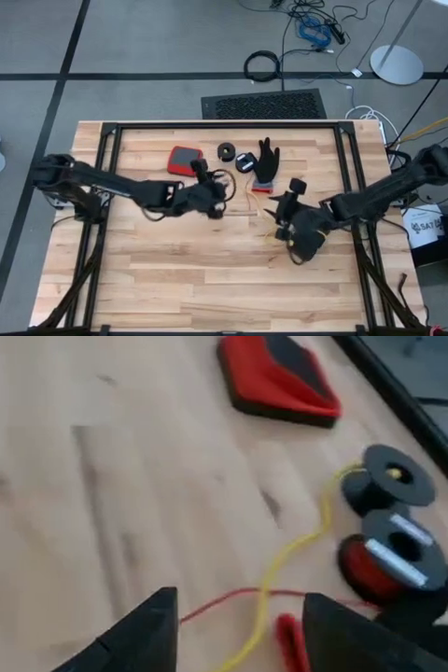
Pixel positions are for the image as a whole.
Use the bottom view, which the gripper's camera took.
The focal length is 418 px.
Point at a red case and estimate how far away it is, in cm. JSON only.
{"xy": [277, 370], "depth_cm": 35.9}
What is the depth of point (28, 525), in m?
0.246
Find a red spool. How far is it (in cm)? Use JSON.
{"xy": [382, 560], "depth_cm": 27.1}
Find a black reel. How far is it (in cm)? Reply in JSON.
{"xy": [389, 477], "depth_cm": 33.3}
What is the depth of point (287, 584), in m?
0.279
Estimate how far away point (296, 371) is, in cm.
38.0
